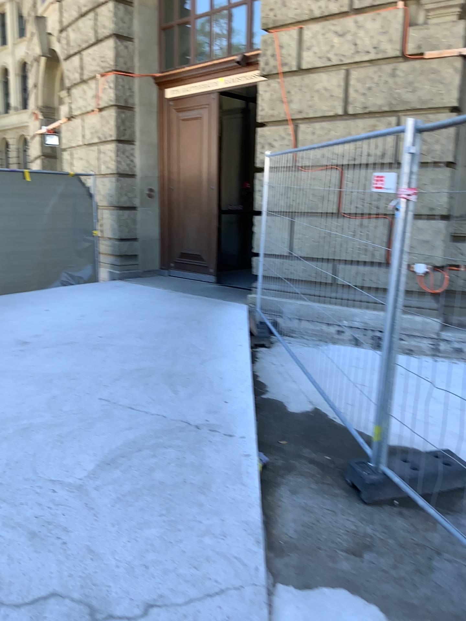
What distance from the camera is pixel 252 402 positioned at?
412cm

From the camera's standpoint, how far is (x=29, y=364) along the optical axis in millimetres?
4422

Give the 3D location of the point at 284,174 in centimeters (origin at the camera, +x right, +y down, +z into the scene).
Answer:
(45, -122, 472)

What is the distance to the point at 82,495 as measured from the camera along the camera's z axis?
8.58 feet

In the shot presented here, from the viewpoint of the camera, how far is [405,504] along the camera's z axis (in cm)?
280

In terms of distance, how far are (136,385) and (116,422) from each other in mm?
626

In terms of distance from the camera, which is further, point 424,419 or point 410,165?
point 424,419

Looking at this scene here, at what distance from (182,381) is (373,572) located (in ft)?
7.27

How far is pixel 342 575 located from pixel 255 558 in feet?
1.26

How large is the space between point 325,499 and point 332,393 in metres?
1.62

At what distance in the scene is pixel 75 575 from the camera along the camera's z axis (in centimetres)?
210

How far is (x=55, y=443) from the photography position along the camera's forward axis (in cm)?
310

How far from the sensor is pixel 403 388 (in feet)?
14.2

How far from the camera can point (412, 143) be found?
2568mm

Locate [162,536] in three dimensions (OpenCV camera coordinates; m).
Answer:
(-0.32, 1.03, 2.35)

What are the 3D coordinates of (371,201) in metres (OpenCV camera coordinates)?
(0.78, -0.61, 2.94)

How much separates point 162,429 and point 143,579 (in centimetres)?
129

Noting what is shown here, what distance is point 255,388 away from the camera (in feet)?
14.9

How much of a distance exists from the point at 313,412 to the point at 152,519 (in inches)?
73.4

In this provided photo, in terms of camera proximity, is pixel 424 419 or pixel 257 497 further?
pixel 424 419
